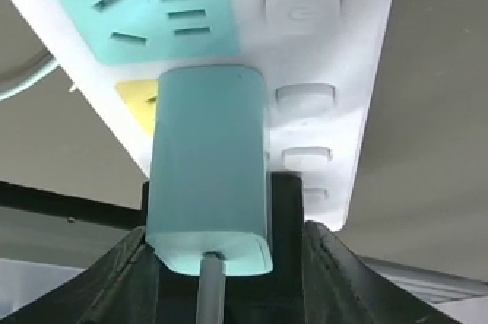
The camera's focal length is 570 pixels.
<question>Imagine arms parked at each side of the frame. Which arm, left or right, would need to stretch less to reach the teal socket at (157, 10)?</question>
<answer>left</answer>
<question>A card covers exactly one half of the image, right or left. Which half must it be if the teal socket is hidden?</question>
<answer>left</answer>
